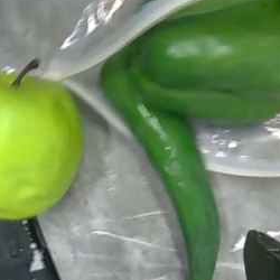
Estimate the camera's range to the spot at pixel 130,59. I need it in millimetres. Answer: approximately 227 mm
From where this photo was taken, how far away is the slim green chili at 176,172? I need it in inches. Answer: approximately 9.4 in
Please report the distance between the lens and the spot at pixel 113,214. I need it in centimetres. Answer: approximately 26.9 cm
